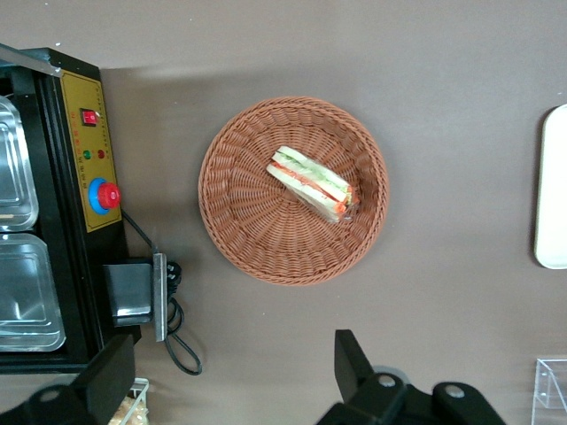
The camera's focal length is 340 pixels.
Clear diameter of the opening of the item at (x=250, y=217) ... 0.272 m
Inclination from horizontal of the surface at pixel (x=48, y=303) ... 7°
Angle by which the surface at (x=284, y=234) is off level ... 2°
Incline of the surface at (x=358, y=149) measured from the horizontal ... 63°
